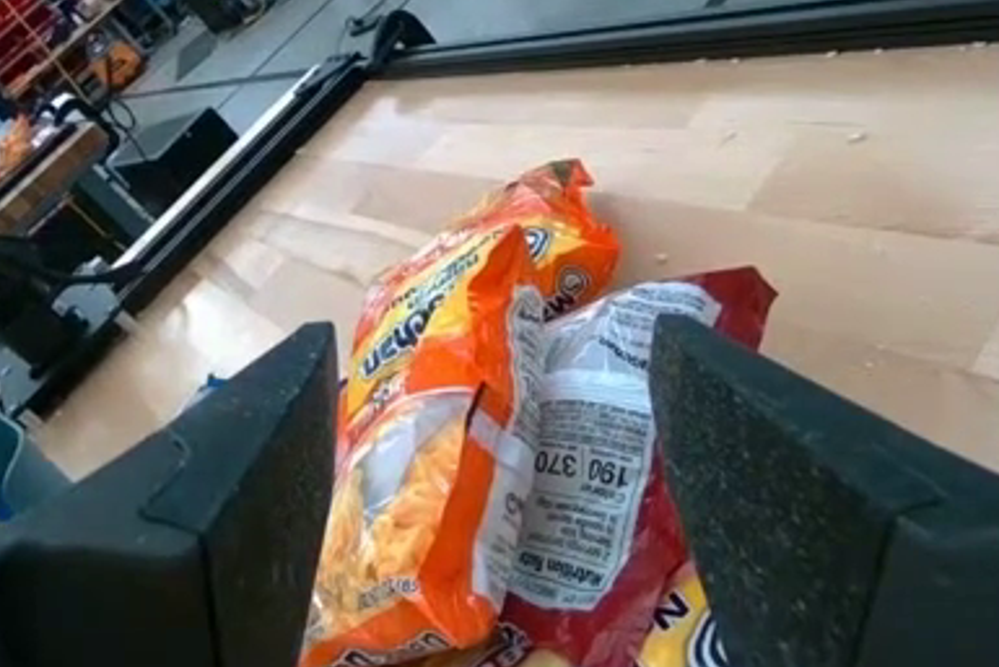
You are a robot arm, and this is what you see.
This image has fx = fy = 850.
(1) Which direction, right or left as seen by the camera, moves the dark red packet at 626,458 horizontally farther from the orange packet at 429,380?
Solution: Right.
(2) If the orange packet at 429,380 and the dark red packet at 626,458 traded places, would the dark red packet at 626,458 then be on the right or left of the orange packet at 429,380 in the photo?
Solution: Left.
